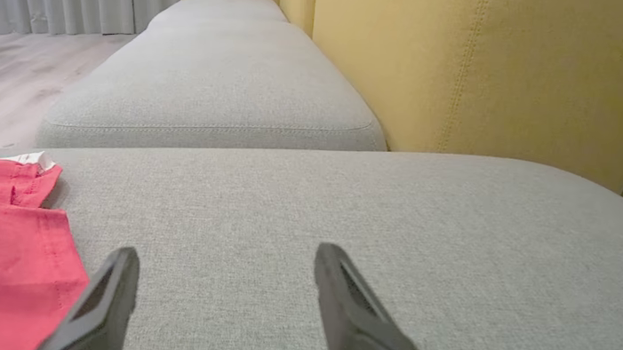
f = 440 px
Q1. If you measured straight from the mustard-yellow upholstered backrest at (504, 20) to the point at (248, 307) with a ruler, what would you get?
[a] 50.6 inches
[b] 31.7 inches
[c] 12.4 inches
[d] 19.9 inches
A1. d

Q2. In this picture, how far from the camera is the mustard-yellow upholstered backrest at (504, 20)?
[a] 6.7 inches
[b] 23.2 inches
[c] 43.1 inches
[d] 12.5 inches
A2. b

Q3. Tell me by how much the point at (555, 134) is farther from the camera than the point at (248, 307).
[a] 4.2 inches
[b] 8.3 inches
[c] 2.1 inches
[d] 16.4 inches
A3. d

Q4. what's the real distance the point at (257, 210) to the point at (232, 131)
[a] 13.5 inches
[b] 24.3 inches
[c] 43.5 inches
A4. a

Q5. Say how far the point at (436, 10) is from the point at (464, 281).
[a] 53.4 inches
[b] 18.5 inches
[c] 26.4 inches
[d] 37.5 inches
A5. b

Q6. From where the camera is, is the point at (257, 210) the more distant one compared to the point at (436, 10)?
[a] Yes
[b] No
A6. b

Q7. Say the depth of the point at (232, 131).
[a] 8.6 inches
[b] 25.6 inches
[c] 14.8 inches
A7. b

